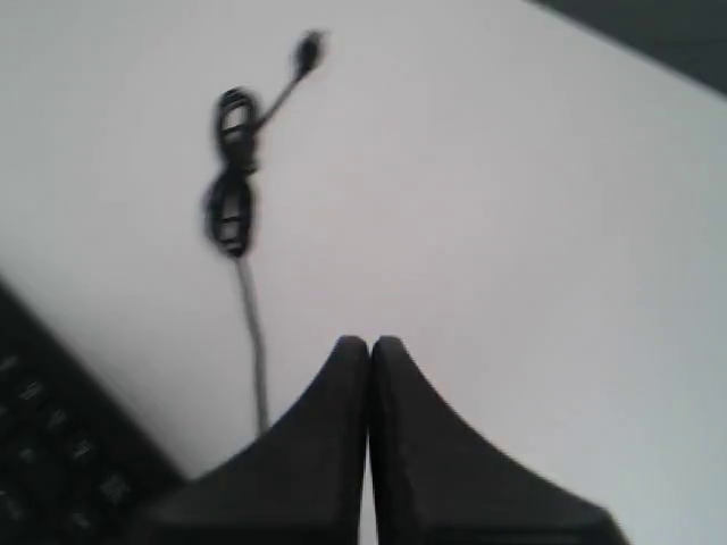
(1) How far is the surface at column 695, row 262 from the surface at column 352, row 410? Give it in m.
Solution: 0.253 m
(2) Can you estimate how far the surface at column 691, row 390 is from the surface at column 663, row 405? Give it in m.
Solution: 0.015 m
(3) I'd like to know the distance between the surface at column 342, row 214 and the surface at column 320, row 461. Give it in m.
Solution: 0.232 m
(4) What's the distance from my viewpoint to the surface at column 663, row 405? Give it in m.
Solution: 0.248 m
